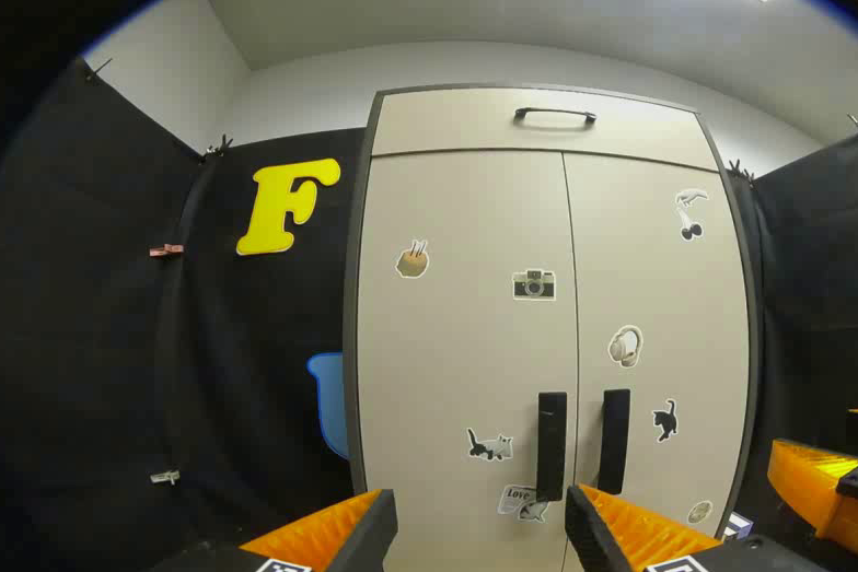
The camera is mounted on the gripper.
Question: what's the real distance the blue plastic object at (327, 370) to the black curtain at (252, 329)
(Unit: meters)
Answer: 0.243

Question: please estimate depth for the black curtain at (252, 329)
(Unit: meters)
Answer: 0.754

